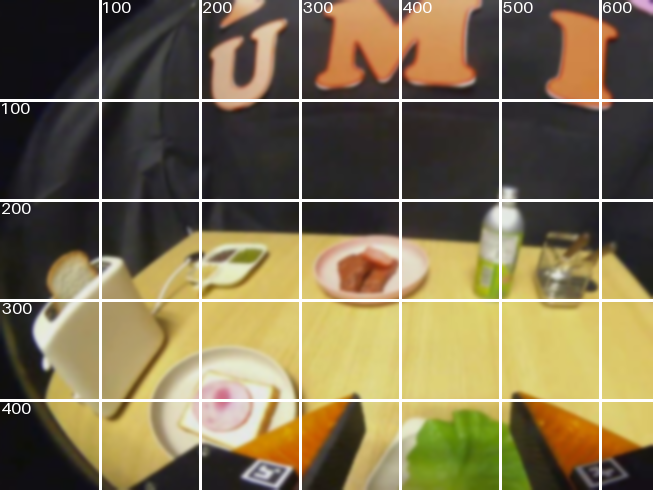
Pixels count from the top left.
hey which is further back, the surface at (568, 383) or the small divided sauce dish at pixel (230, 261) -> It's the small divided sauce dish at pixel (230, 261).
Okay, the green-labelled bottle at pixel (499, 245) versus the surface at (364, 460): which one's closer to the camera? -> The surface at (364, 460) is nearer.
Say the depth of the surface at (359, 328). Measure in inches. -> Its depth is about 16.6 in.
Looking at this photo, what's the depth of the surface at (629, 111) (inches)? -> Depth: 13.7 in.
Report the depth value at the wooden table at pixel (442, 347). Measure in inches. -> Maybe 13.7 in.
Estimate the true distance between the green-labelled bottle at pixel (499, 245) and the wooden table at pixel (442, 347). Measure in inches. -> 7.0 in or so.
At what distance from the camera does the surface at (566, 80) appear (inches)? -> Estimated at 15.8 in.
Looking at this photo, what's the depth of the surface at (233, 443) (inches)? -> I'd say 9.7 in.
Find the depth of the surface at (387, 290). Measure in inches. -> I'd say 19.3 in.
